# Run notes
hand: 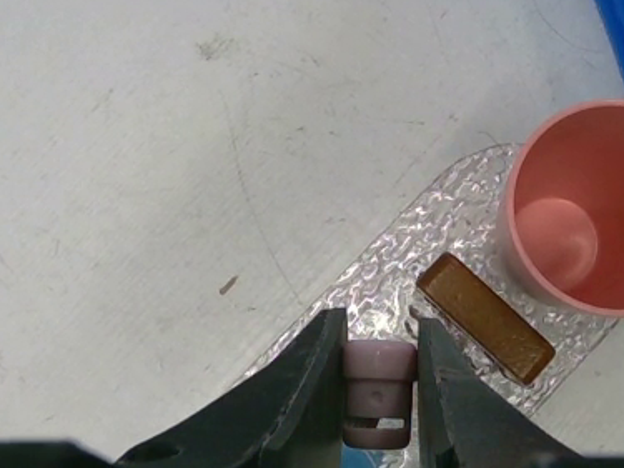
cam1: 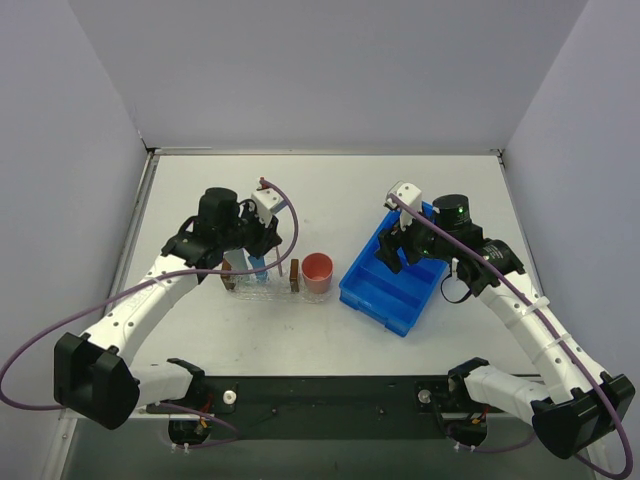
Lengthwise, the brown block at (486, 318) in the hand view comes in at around 2 inches.
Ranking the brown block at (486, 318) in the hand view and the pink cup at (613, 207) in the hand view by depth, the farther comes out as the pink cup.
